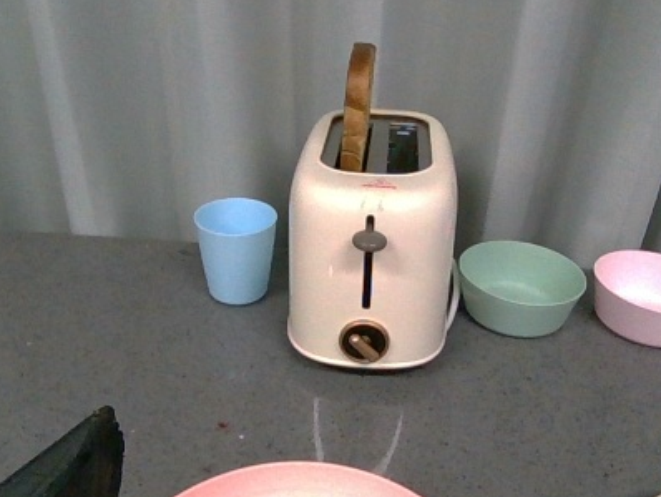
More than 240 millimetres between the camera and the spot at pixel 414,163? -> Yes.
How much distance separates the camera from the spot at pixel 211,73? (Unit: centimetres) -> 65.7 centimetres.
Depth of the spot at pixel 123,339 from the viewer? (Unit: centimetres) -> 59.0 centimetres.
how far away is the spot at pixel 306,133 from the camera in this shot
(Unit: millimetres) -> 714 millimetres.
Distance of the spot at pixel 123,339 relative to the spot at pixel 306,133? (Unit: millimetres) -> 286 millimetres.
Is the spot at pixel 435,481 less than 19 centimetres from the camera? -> No.
